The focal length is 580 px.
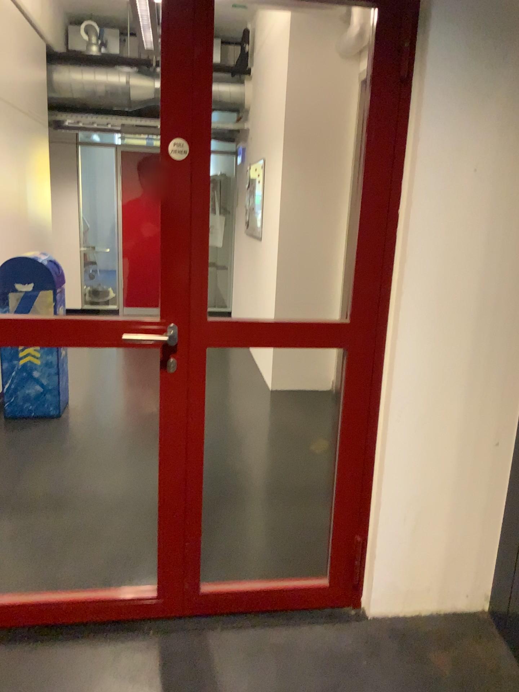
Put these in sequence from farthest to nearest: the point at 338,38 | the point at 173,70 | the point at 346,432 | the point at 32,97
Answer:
the point at 32,97 → the point at 338,38 → the point at 346,432 → the point at 173,70

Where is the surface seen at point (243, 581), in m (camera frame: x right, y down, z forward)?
(-0.06, 0.89, 2.16)

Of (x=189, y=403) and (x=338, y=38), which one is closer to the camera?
(x=189, y=403)

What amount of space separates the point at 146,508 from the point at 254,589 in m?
0.92

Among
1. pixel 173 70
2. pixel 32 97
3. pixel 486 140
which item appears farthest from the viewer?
pixel 32 97

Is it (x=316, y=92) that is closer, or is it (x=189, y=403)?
(x=189, y=403)

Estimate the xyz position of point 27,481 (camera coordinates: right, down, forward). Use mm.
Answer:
(-1241, 729, 3061)

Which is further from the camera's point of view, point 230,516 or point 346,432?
point 230,516

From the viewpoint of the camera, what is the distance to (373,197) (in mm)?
1813

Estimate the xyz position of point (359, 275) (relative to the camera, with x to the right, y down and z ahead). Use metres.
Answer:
(0.33, -0.23, 1.91)

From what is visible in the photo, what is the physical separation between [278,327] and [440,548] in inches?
40.2

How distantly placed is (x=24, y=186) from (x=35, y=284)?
1192 millimetres

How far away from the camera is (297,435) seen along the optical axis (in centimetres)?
382

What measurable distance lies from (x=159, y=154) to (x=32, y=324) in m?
0.66

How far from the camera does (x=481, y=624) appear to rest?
212 centimetres

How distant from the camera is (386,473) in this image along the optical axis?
6.59 ft

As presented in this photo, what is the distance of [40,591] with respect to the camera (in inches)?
80.6

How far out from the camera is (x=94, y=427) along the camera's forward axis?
381 cm

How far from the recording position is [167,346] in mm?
1848

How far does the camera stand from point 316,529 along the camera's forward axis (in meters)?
2.68

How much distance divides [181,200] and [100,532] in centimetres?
162

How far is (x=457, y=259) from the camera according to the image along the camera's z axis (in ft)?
6.12

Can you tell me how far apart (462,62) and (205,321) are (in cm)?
111
